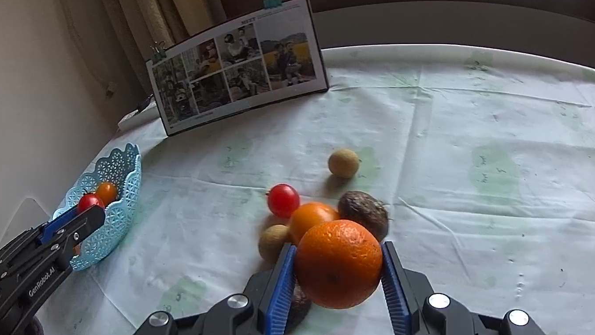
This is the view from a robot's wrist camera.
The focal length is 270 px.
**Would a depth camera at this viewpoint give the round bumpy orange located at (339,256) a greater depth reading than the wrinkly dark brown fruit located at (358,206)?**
no

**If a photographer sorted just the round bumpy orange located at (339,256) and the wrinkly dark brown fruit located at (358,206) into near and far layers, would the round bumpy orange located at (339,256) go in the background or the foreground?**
the foreground

